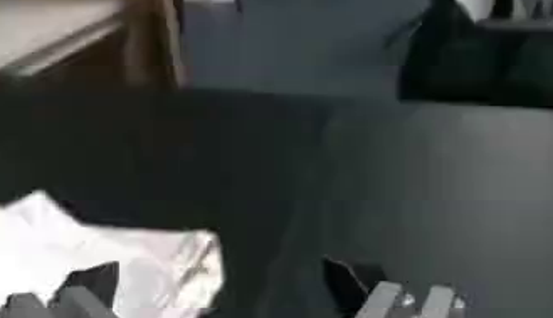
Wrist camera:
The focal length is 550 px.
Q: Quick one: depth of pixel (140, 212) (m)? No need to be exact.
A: 0.41 metres
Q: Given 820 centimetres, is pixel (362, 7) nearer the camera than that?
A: Yes
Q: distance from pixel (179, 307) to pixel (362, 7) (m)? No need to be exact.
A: 4.31 metres
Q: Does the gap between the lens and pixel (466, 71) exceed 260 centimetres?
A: No
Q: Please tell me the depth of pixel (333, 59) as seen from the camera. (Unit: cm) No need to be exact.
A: 332 centimetres
